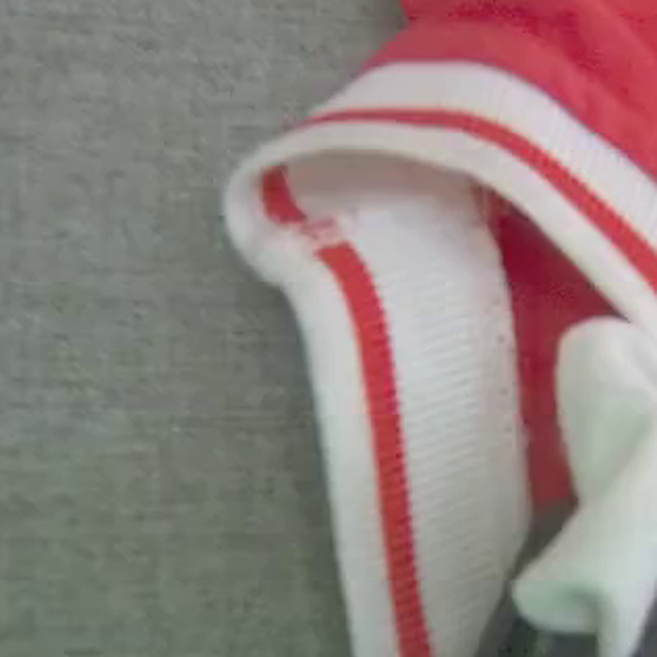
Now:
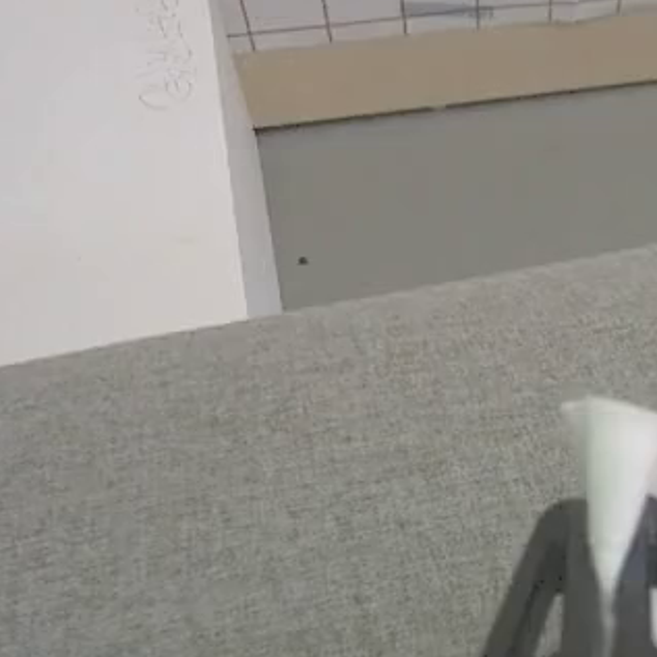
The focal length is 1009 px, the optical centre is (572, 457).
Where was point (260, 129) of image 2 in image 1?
out of view
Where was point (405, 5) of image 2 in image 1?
out of view
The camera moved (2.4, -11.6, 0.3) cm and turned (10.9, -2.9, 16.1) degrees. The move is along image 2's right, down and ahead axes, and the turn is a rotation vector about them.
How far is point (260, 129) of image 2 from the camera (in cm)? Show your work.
Same point in image 1: out of view, so can't triangulate
Depth ≈ 71.7 cm
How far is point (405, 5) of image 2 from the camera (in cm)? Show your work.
Same point in image 1: out of view, so can't triangulate
Depth ≈ 65.5 cm
